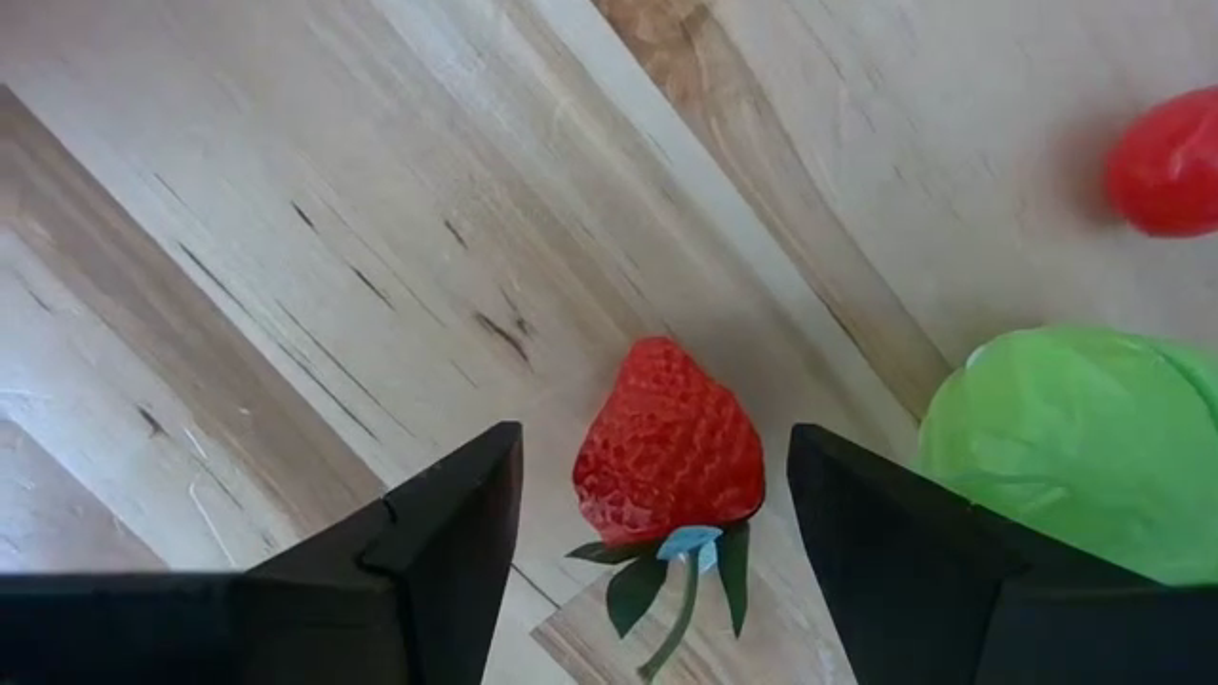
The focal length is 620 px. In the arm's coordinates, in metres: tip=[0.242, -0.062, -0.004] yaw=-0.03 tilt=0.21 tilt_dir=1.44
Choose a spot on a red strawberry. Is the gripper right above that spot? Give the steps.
Red strawberry: at (668, 451)
Going straight down, the gripper lands at: (670, 456)
Gap right in the image ≈ -0.002 m
Gap up in the image ≈ 0.006 m
Image right, in the arm's axes = (cos(yaw), sin(yaw)) = (cos(-0.03), sin(-0.03)) = (1.000, -0.030)
Image up, in the arm's axes = (-sin(yaw), cos(yaw)) = (0.030, 1.000)
Move = gap right * image right + gap up * image up = -0.002 * (1.000, -0.030) + 0.006 * (0.030, 1.000) = (-0.002, 0.006) m
Goal = tip + move = (0.242, -0.062) + (-0.002, 0.006) = (0.240, -0.056) m
Distance to move = sqrt((-0.002)^2 + 0.006^2) = 0.006 m
Lined up (within 0.02 m)? 0.006 < 0.02, so yes
